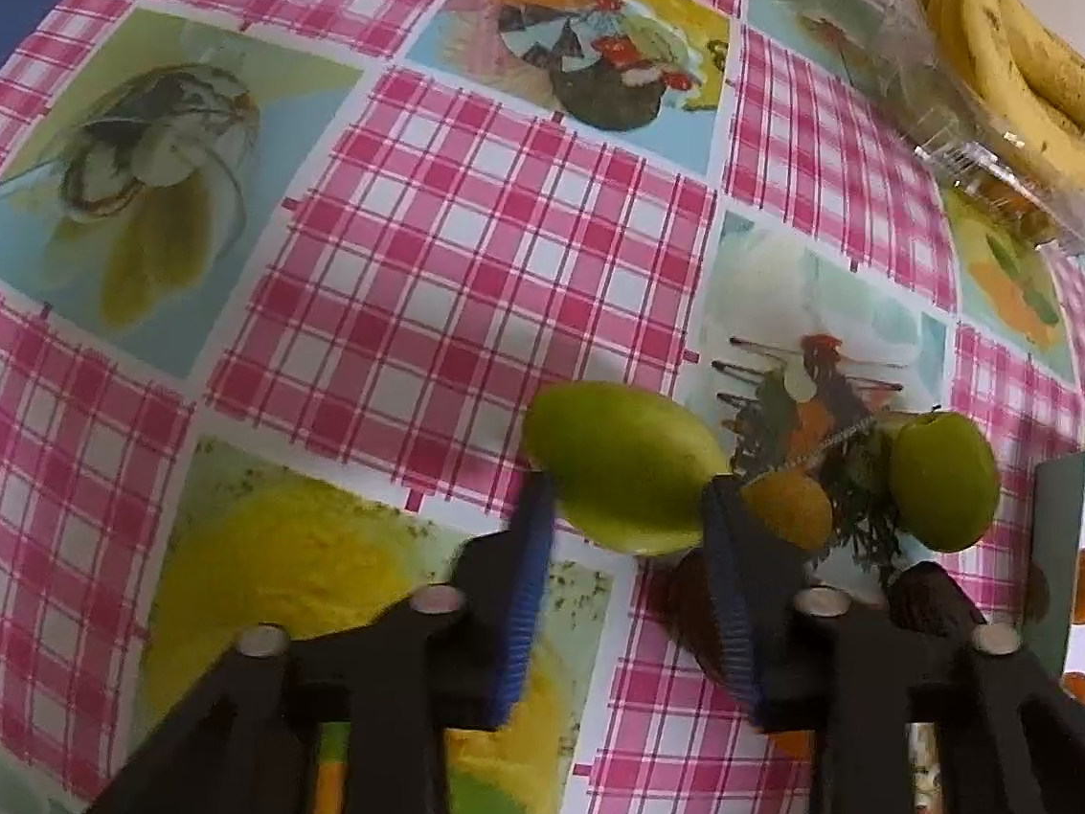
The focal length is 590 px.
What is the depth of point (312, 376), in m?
0.135
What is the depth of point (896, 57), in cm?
25.6
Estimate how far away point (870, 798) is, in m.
0.041
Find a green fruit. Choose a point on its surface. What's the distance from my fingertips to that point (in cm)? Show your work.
Where the fingertips would meet: at (619, 487), depth ≈ 13.1 cm
Green fruit: at (629, 462), depth ≈ 11.9 cm
Forward = object depth - fingertip depth = 11.9 - 13.1 = -1.2 cm
Right of the fingertips ≈ 0.2 cm
Down from the fingertips ≈ -0.9 cm
Straight-line distance = √(forward² + right² + down²) = √((-1.2)² + 0.2² + (-0.9)²) = 1.5 cm
